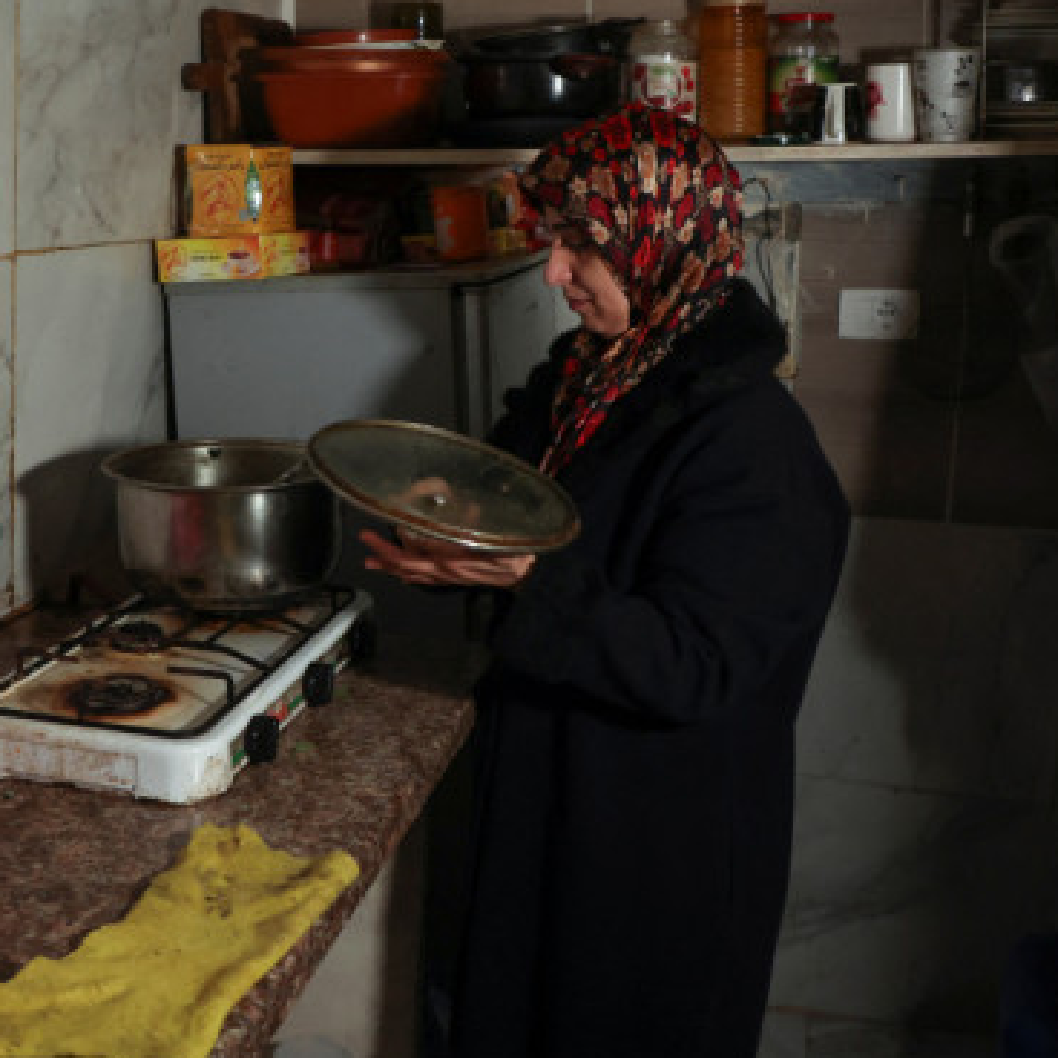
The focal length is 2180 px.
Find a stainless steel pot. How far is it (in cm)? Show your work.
Position in the image: (222, 521)
Endpoints: (116, 504), (340, 541)
Span in the image = sqrt((340 - 116)^2 + (541 - 504)^2) = 227 px
Actual span ≈ 23.6 cm
Distance = focal length * actual span / span in the image = 2180 * 23.6 / 227 = 226.6 cm
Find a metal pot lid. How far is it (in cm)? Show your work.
Position in the image: (444, 487)
Endpoints: (306, 444), (576, 527)
Span in the image = sqrt((576 - 306)^2 + (527 - 444)^2) = 282 px
Actual span ≈ 27.2 cm
Distance = focal length * actual span / span in the image = 2180 * 27.2 / 282 = 210.3 cm
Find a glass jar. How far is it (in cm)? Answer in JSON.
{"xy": [734, 58], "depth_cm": 286.6}
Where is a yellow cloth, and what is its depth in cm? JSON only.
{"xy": [150, 970], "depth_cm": 169.0}
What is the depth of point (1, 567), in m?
2.448
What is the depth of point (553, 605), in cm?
204.5
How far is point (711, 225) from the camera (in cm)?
222.5
